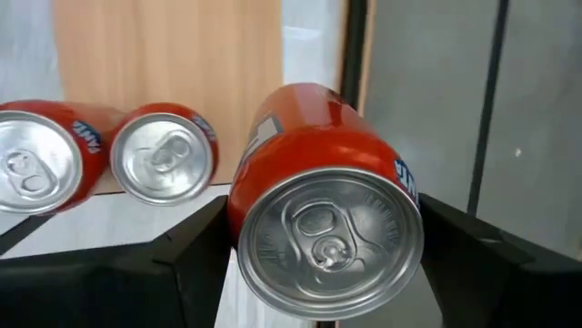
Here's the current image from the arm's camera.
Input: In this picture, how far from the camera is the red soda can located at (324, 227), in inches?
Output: Around 3.5 inches.
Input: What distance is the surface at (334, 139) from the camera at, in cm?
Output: It's roughly 8.8 centimeters from the lens.
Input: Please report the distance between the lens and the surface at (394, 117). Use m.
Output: The surface at (394, 117) sits about 1.319 meters away.
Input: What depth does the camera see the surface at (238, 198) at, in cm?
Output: Maybe 9.0 centimeters.
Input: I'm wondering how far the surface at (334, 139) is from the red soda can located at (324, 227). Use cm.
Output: Looks like 2.6 centimeters.
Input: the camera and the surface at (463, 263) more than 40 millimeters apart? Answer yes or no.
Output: Yes
